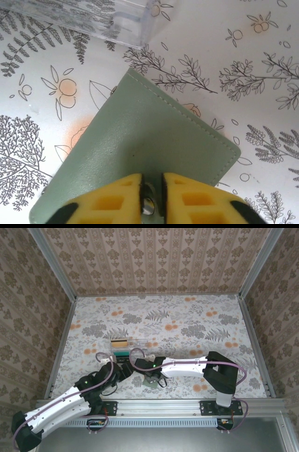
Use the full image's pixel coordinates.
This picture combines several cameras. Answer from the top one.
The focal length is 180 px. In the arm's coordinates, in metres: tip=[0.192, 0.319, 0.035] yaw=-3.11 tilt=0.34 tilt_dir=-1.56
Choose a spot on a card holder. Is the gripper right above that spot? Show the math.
Card holder: pixel (140, 154)
Spot straight below the gripper: (153, 181)
Offset right in the image ≈ -0.007 m
Offset up in the image ≈ 0.014 m
Image right, in the arm's axes = (cos(yaw), sin(yaw)) = (cos(-3.11), sin(-3.11)) = (-1.000, -0.032)
Image up, in the arm's axes = (-sin(yaw), cos(yaw)) = (0.032, -1.000)
Move = offset right × image right + offset up × image up = -0.007 × (-1.000, -0.032) + 0.014 × (0.032, -1.000) = (0.007, -0.014) m
New position = tip + move = (0.192, 0.319) + (0.007, -0.014) = (0.199, 0.305) m
Distance to move = √(0.007² + (-0.014)²) = 0.016 m
Lined up (within 0.02 m)? 0.016 < 0.02, so yes
